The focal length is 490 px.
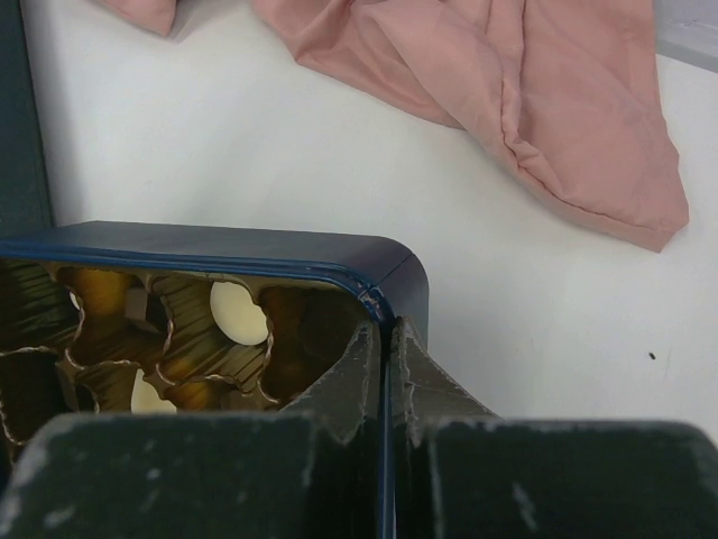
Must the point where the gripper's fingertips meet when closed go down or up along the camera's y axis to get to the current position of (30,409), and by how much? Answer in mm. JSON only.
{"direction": "down", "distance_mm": 39}

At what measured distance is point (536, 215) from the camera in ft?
1.097

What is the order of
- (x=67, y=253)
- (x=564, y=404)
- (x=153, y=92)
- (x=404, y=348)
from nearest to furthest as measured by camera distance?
(x=404, y=348), (x=67, y=253), (x=564, y=404), (x=153, y=92)

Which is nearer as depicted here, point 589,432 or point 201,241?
point 589,432

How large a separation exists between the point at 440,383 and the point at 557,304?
0.250 m

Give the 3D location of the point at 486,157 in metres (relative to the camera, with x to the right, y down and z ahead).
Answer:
(0.095, -0.083, 0.354)

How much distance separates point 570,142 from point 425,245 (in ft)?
0.393

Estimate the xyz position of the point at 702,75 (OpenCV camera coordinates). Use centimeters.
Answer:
(27.4, -15.4, 36.5)

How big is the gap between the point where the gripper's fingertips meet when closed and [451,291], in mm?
179

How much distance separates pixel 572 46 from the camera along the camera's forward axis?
1.188 ft

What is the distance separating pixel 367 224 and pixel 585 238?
0.152 m

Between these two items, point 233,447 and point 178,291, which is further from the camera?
point 178,291

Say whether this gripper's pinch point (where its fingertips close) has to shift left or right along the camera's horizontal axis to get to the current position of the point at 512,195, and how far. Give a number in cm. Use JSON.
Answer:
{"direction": "right", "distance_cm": 10.1}

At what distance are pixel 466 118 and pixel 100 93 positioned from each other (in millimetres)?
290

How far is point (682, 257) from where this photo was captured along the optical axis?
31.5 centimetres

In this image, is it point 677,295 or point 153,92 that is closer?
point 677,295

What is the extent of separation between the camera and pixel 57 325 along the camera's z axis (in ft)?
0.692

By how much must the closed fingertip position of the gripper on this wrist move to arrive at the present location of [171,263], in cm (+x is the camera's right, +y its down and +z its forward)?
(-6.8, -1.9, 0.8)

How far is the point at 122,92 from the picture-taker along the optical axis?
0.397 metres

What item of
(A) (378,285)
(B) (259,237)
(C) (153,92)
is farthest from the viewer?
(C) (153,92)

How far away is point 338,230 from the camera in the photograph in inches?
13.48

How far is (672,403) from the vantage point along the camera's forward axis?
28.5 centimetres

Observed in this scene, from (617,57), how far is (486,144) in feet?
0.489

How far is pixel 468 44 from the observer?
31.9cm

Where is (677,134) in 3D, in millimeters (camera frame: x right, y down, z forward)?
(241, -102, 349)

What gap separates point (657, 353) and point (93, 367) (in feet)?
1.023

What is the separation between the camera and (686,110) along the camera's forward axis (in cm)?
35.5
